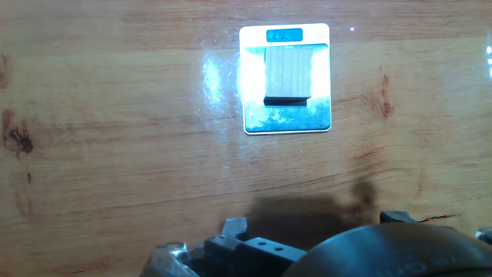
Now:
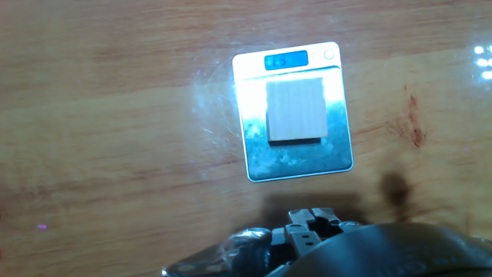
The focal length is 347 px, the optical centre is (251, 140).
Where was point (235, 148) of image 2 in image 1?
[235, 105]
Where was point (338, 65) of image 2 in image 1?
[327, 43]
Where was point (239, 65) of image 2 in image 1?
[245, 36]
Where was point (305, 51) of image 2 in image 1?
[301, 29]
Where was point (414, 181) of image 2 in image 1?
[380, 145]
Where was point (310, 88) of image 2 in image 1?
[302, 59]
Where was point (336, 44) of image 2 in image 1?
[327, 25]
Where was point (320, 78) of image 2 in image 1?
[311, 52]
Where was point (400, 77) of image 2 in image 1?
[377, 58]
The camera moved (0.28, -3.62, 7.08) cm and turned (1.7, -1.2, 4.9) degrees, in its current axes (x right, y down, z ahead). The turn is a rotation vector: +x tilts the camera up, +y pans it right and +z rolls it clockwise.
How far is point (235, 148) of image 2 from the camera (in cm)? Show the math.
Match in image 1: (235, 105)
Lens distortion: small
Without the rotation = (235, 105) rotated by (-1.7, 1.2, -4.9) degrees = (240, 117)
Disparity in y = 117 - 148 = -31 px
Pixels from centre = 117 - 140 = -23 px
Depth = (focal length * move down - pixels from centre * move ahead) / disparity = (347 * (-3.62) - (-23) * 7.08) / (-31) = (-1256.14 - (-162.84)) / (-31) = -1093.3 / (-31) = 35.3 cm
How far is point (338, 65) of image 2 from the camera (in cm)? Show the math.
Match in image 1: (327, 43)
Lens distortion: small
Without the rotation = (327, 43) rotated by (-1.7, 1.2, -4.9) degrees = (326, 47)
Disparity in y = 47 - 65 = -18 px
Pixels from centre = 47 - 140 = -93 px
Depth = (focal length * move down - pixels from centre * move ahead) / disparity = (347 * (-3.62) - (-93) * 7.08) / (-18) = (-1256.14 - (-658.44)) / (-18) = -597.7 / (-18) = 33.2 cm
